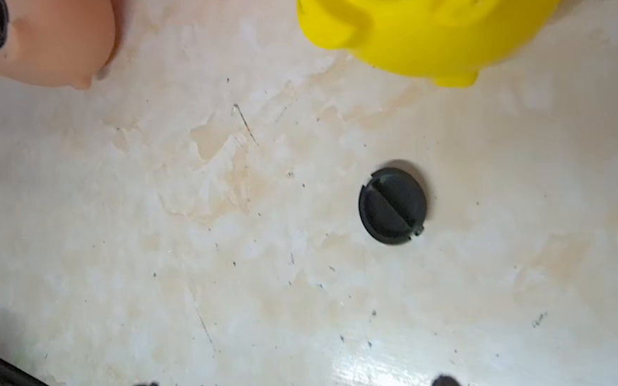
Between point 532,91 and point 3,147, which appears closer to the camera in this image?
point 532,91

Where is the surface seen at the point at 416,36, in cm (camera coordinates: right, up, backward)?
(3.7, 5.2, -16.3)

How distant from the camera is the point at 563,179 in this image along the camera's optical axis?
21.3 centimetres

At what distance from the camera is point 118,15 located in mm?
410

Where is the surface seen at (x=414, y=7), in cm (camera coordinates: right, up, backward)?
(3.5, 5.9, -15.7)

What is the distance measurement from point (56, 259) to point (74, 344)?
3.15 inches

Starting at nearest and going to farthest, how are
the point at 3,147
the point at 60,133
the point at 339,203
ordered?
the point at 339,203, the point at 60,133, the point at 3,147

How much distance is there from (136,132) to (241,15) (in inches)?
5.56

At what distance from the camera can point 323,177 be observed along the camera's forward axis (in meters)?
0.29

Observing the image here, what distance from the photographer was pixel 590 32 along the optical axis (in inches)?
8.03

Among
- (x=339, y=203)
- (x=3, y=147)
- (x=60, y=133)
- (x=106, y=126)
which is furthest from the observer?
(x=3, y=147)

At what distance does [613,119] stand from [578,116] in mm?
13

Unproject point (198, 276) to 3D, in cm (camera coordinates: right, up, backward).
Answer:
(-8.2, -5.4, -35.2)

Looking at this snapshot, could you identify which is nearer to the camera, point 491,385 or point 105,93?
point 491,385

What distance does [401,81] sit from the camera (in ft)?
0.84

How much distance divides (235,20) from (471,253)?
0.21 m

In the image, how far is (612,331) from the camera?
0.675 ft

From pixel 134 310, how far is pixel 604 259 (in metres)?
0.33

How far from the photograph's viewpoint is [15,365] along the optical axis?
52.5 cm

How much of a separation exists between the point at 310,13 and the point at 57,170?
39.9 centimetres

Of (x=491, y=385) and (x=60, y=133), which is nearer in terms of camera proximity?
(x=491, y=385)

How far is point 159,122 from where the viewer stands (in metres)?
0.38

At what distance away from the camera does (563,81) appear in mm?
211
